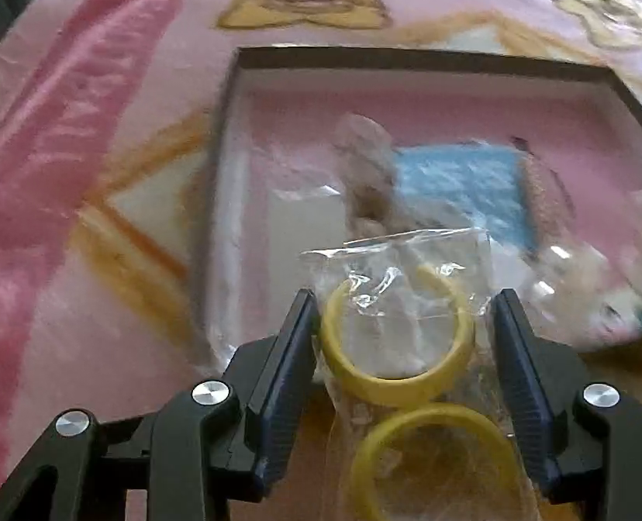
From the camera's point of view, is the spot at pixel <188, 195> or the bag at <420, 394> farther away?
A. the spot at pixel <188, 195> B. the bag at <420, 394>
A
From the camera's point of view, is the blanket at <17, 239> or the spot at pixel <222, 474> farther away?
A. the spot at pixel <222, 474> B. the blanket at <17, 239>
B
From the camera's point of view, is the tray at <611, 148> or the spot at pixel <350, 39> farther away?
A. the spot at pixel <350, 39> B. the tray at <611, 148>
A
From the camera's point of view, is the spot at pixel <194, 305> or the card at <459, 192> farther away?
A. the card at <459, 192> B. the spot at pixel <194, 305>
A
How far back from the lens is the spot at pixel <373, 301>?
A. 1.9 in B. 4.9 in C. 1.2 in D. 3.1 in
B
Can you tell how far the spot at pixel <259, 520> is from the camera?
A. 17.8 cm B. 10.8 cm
A
